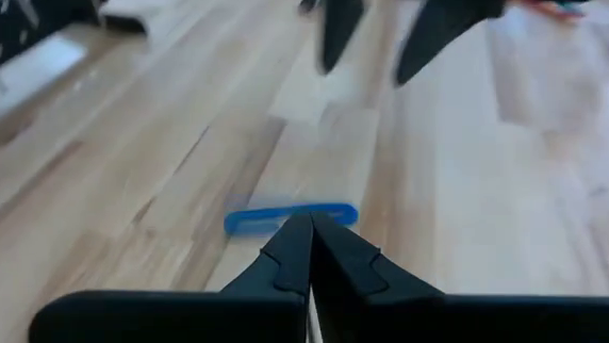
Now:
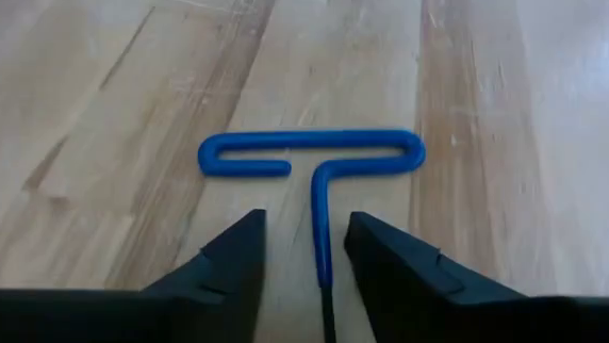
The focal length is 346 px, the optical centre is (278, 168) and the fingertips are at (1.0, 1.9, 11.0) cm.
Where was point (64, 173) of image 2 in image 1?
[154, 216]
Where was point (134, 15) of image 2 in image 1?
[197, 129]
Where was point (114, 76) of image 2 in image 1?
[184, 165]
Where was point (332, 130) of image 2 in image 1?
[311, 204]
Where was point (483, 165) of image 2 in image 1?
[400, 228]
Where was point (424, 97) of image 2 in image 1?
[370, 186]
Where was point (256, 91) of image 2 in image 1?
[268, 177]
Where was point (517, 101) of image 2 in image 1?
[427, 193]
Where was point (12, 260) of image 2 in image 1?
[123, 261]
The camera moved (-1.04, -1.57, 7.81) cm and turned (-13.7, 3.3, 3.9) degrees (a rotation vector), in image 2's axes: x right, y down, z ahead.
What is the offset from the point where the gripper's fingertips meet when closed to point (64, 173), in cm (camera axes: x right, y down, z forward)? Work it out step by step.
In image 1: (154, 216)
Lens distortion: small
Without the rotation = (154, 216) rotated by (13.7, -3.3, -3.9) degrees = (133, 142)
Parallax in x = 133 - 64 = 69 px
Pixels from centre = 133 - 278 = -145 px
Depth = (focal length × move right - pixels from centre × move ahead) / parallax = (346 × (-1.04) - (-145) × 7.81) / 69 = (-359.84 - (-1132.45)) / 69 = 772.61 / 69 = 11.2 cm
Right of the camera = (x - centre x) × depth / focal length = (64 - 278) × 11.2 / 346 = -6.9 cm
Down from the camera = (y - centre y) × depth / focal length = (173 - 168) × 11.2 / 346 = 0.2 cm
Offset = (right, down, depth) - fingertips = (-6.9, 0.2, 11.2) - (1.0, 1.9, 11.0) = (-7.9, -1.7, 0.2) cm
Would the fingertips close on that exact spot? no
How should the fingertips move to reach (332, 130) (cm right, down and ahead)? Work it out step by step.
In image 1: (311, 204)
Lens distortion: small
Without the rotation = (311, 204) rotated by (13.7, -3.3, -3.9) degrees = (291, 119)
Parallax in x = 291 - 332 = -41 px
Pixels from centre = 291 - 278 = 13 px
Depth = (focal length × move right - pixels from centre × move ahead) / parallax = (346 × (-1.04) - 13 × 7.81) / (-41) = (-359.84 - 101.53) / (-41) = -461.37 / (-41) = 11.3 cm
Right of the camera = (x - centre x) × depth / focal length = (332 - 278) × 11.3 / 346 = 1.8 cm
Down from the camera = (y - centre y) × depth / focal length = (130 - 168) × 11.3 / 346 = -1.2 cm
Offset = (right, down, depth) - fingertips = (1.8, -1.2, 11.3) - (1.0, 1.9, 11.0) = (0.8, -3.1, 0.3) cm
Would the fingertips close on that exact spot? no
